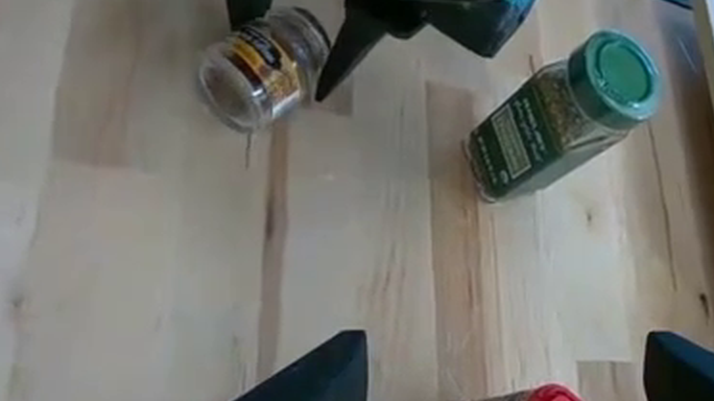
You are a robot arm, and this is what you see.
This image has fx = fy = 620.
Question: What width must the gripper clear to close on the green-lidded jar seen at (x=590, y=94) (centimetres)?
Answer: 4.7 centimetres wide.

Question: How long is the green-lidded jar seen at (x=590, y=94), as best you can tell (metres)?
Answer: I make the green-lidded jar seen at (x=590, y=94) about 0.113 metres.

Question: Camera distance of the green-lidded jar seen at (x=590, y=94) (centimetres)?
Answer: About 27.3 centimetres.

